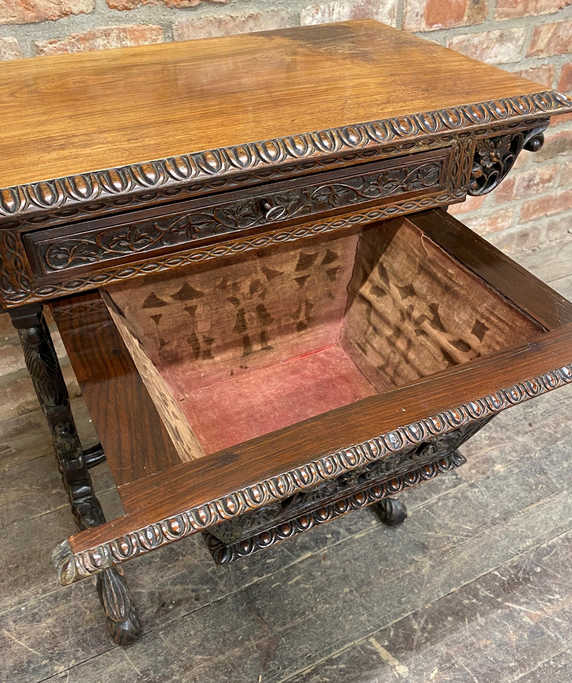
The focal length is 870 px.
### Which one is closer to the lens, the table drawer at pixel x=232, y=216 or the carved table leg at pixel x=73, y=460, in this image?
The table drawer is nearer the lens.

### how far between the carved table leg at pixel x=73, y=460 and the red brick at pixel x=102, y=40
About 64.5 cm apart.

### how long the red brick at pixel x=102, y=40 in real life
19.4 cm or so.

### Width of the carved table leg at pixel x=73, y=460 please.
Around 6.1 cm across.

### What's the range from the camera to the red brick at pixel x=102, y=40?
About 133.8 cm.

